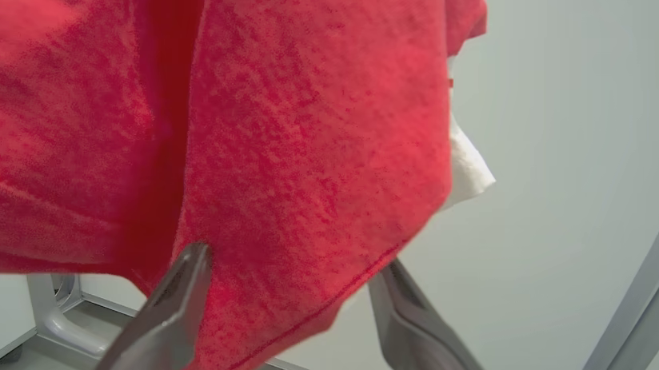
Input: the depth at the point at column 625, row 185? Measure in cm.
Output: Roughly 55.7 cm.
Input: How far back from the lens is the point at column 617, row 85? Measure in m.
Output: About 0.530 m from the camera.
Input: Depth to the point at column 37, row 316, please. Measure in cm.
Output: About 64.1 cm from the camera.
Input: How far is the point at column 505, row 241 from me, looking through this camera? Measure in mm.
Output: Its depth is about 602 mm.
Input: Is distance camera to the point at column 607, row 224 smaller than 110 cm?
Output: Yes
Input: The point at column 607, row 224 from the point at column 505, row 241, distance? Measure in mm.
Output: About 126 mm apart.
